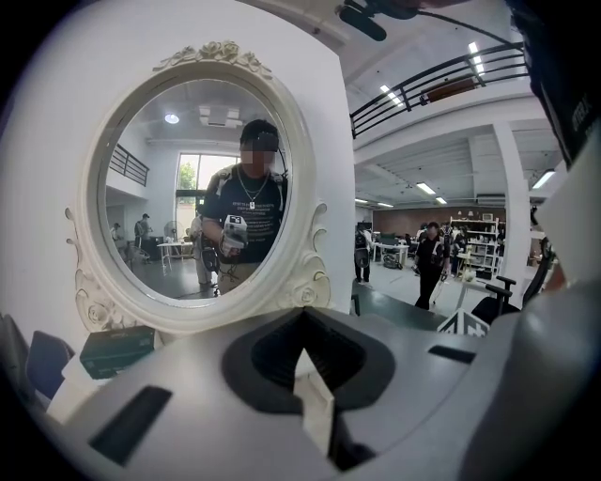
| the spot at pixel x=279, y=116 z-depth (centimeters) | 28.2 |
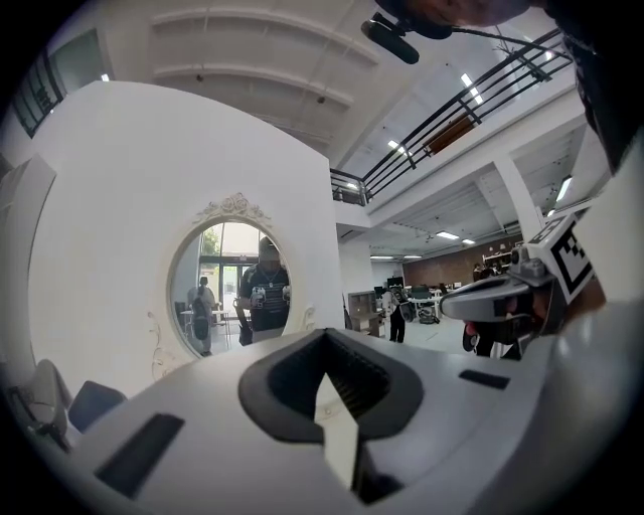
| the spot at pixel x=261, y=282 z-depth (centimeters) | 56.6 |
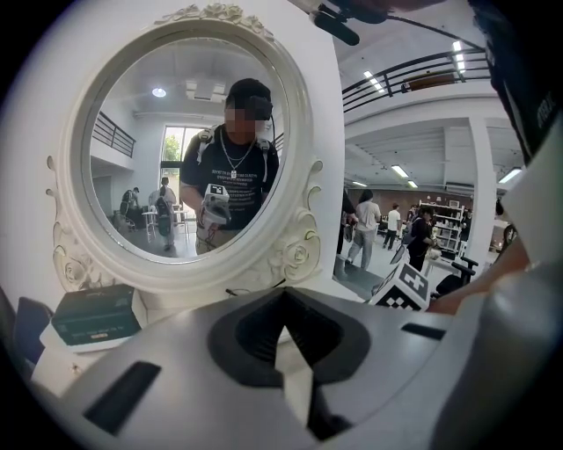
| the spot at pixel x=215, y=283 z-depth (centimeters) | 23.1 |
